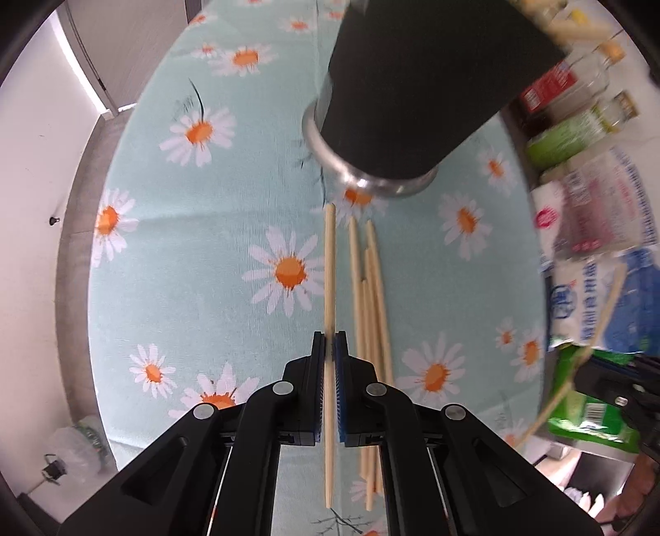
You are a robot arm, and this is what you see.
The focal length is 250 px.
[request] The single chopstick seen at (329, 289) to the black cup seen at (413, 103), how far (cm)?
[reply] I get 11.8cm.
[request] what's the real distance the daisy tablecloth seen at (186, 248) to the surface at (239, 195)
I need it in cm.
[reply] My estimate is 5.0cm.
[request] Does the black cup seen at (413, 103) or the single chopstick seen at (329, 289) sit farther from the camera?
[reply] The more distant is the single chopstick.
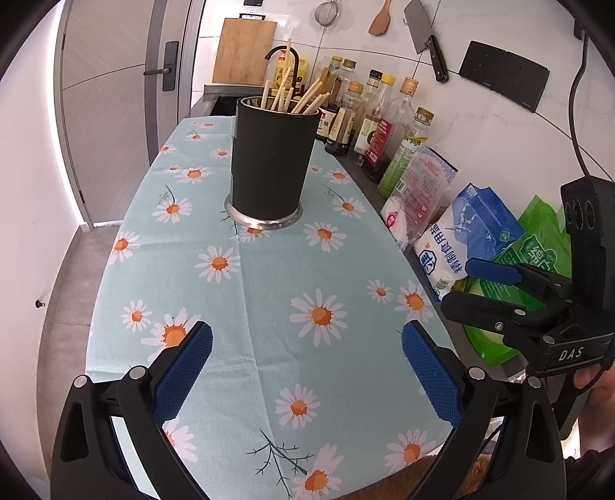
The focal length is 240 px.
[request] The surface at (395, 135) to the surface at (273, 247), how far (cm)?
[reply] I get 36.3cm.
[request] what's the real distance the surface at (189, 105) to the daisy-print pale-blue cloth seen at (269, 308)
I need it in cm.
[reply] My estimate is 122.5cm.
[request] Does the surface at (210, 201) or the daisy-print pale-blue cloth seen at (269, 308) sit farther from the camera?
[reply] The more distant is the surface at (210, 201).
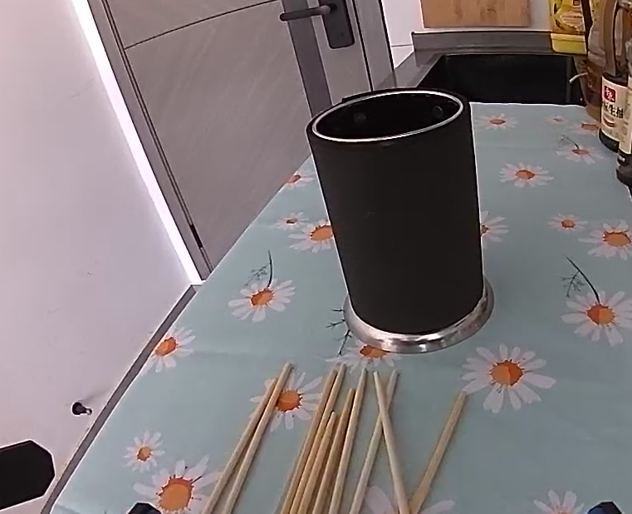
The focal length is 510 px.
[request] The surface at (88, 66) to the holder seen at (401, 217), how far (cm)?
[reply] I get 162.5cm.
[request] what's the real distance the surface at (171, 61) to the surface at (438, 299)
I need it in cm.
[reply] My estimate is 145.9cm.
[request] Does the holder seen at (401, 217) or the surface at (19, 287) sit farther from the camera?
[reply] The more distant is the surface at (19, 287).
